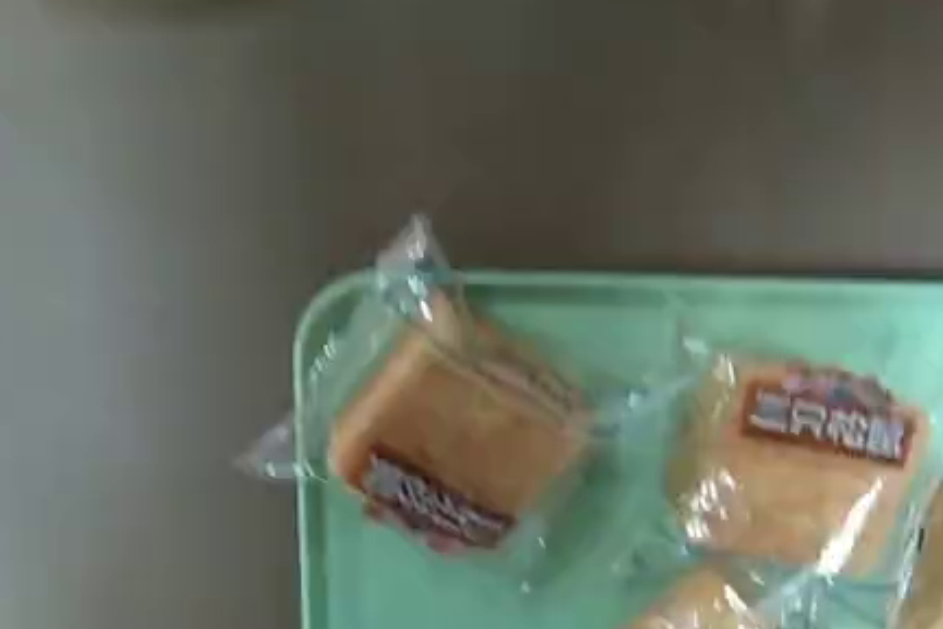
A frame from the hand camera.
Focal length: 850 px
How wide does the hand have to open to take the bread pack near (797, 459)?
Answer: 8.6 centimetres
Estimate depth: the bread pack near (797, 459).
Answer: 31.4 centimetres
